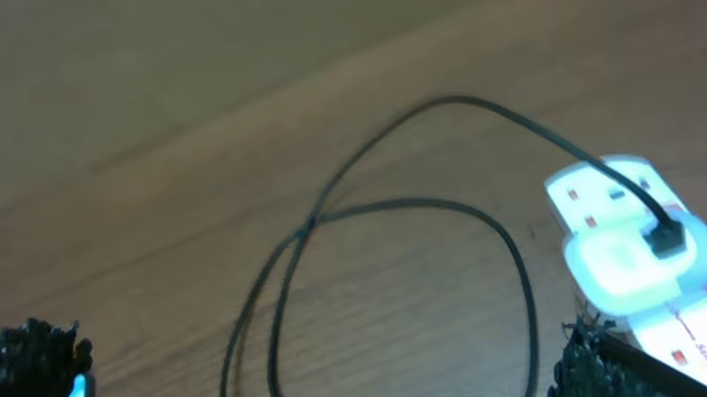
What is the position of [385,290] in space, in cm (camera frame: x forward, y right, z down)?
(37.8, 2.3, 6.7)

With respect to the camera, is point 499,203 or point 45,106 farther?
point 45,106

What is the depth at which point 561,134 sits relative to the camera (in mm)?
395

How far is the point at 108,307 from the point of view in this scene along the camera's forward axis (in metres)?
0.471

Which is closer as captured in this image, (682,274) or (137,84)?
(682,274)

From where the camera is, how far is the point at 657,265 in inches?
10.36

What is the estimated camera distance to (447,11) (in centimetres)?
52.4

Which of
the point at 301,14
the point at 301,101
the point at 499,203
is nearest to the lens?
the point at 499,203

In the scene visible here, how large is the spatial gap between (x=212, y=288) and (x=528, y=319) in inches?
10.06

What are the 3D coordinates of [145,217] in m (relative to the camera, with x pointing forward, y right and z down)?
(0.522, -0.219, 0.020)

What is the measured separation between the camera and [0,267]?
57.1 cm

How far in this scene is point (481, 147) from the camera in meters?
0.416

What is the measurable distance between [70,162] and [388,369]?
0.476m

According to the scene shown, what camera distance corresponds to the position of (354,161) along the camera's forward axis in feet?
1.504

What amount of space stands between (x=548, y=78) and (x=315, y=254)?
245 millimetres

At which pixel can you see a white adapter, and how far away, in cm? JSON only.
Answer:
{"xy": [639, 260], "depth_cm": 26.8}

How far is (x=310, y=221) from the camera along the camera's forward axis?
1.429 ft

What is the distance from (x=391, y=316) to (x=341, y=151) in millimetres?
169
